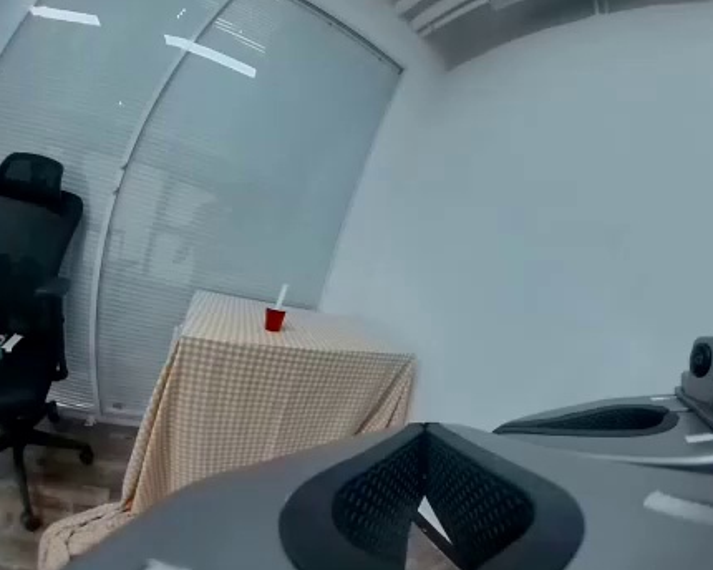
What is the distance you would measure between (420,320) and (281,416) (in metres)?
0.611

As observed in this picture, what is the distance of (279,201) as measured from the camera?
124.6 cm

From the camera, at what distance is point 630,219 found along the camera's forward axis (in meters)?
0.434

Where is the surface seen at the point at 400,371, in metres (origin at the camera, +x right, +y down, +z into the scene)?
(0.167, 0.349, 0.950)

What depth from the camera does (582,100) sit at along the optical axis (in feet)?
1.822

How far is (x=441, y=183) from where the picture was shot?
3.243ft

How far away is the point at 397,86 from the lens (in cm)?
141.0

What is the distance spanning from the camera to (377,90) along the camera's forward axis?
4.494 ft

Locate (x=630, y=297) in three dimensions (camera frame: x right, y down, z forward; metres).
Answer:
(0.718, 0.013, 0.416)

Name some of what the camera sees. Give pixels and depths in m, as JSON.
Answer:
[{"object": "straw", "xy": [282, 297], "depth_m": 0.898}]

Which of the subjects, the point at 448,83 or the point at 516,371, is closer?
the point at 516,371

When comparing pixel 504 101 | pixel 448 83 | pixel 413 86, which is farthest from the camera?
pixel 413 86

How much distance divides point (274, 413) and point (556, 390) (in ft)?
2.798

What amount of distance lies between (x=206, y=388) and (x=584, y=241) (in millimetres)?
1133

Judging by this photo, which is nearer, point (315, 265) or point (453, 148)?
point (453, 148)

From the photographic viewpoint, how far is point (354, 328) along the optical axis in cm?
109.6

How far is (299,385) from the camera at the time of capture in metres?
0.742

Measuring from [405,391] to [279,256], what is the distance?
2.904ft
